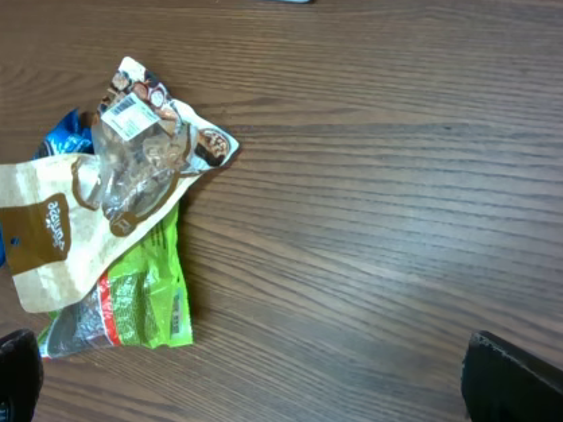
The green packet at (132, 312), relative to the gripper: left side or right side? left
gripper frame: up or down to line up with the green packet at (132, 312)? down
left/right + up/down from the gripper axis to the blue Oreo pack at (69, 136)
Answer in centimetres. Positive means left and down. 18.2, 5.8
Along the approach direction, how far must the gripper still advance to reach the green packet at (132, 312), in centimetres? 22.6
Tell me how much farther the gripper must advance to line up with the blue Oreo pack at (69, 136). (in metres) 0.347
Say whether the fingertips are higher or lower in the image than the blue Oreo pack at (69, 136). lower
